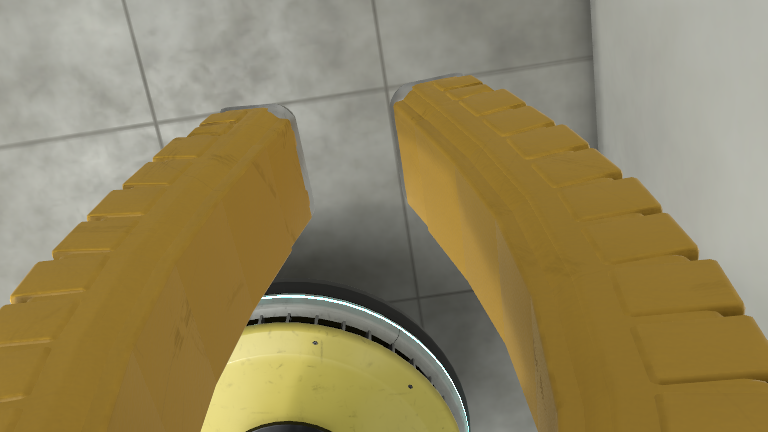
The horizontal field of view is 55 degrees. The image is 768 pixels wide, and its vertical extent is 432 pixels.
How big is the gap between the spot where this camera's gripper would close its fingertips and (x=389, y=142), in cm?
89.5

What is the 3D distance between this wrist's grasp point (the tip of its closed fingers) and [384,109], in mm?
885

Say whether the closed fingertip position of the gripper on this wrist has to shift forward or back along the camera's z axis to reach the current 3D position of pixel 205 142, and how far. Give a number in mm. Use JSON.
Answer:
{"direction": "back", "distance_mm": 22}

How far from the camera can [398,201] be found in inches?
42.87

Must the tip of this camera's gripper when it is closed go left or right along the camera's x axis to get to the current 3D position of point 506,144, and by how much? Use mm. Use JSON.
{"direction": "right", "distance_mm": 28}

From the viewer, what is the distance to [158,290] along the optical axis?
10.6cm

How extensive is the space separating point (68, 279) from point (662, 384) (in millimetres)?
81

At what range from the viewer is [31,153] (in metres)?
1.06

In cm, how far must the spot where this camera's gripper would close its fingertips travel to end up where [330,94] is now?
88.3

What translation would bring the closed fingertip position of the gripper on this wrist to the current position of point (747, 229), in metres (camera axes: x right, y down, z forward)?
(0.313, 0.025, 0.450)

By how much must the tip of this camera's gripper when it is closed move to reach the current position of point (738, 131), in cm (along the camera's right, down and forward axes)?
(30.0, -5.6, 44.0)

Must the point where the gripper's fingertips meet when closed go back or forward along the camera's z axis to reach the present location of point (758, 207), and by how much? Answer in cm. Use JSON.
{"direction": "forward", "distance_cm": 42.5}

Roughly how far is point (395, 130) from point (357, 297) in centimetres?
79.3

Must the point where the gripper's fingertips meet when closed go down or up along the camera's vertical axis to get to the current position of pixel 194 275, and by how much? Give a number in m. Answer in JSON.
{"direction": "down", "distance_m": 0.024}

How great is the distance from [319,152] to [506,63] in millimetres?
292

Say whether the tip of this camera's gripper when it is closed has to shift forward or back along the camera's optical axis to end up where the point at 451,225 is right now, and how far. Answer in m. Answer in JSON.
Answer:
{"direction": "back", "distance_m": 0.028}

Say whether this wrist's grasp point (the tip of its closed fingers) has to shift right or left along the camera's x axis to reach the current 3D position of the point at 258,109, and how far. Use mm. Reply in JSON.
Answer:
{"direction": "left", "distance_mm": 20}

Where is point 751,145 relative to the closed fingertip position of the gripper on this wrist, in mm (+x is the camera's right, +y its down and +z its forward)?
(301, -42, 421)

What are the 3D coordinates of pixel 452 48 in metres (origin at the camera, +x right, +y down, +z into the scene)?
(0.094, -0.231, 1.013)

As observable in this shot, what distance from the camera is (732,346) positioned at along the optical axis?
7.6 cm
